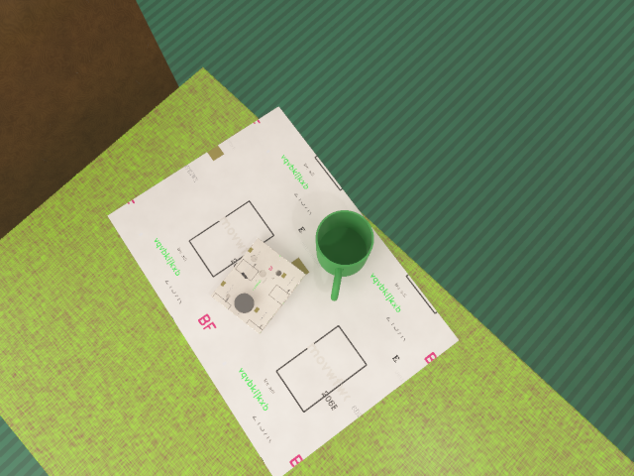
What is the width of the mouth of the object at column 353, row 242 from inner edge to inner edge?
0.072 metres

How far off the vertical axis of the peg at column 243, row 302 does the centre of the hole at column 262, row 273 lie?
0.049 metres

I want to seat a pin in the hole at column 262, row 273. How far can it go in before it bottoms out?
0.004 metres

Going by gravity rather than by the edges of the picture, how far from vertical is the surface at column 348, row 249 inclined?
90°

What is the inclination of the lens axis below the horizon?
75°

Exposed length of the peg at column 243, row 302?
0.008 metres

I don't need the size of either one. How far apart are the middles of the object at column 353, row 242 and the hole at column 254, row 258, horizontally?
0.127 metres

